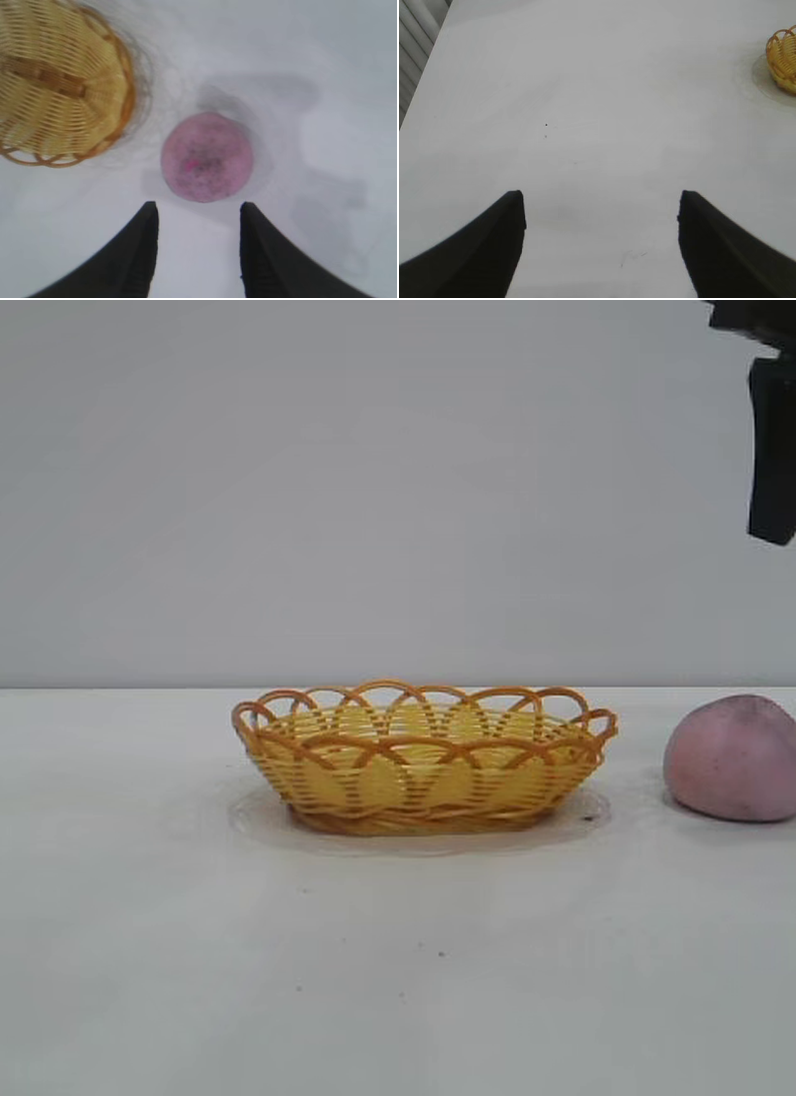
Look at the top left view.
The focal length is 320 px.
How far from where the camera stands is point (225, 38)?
23.0 cm

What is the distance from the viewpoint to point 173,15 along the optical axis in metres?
0.235

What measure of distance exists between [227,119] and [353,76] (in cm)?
8.9

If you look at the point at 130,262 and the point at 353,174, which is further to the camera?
the point at 353,174

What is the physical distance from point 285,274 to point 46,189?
0.772 ft

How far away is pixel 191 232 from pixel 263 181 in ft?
0.218

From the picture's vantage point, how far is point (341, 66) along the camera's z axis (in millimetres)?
218

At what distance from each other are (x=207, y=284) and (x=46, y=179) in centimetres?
15.3

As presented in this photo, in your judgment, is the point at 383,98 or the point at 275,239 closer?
the point at 275,239

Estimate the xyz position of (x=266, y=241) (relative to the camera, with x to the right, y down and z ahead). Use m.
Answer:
(0.019, 0.028, 0.092)

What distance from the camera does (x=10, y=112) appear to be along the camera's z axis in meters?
0.243

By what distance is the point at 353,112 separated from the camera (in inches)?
8.60

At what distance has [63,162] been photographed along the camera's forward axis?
0.726 ft

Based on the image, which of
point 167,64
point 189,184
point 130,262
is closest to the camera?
point 130,262

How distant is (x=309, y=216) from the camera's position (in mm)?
227

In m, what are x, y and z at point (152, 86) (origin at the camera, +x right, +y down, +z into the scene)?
(-0.036, -0.043, 0.240)

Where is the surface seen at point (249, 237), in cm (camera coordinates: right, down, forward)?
(1.6, 3.1, 10.4)

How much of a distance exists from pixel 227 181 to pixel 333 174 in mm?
82

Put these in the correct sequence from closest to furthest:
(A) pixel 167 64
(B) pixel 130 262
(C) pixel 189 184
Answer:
(B) pixel 130 262, (C) pixel 189 184, (A) pixel 167 64

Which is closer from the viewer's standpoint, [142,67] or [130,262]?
[130,262]

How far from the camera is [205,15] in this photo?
23.2 centimetres

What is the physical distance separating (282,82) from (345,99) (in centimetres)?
4.3

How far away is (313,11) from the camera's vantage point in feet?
0.721
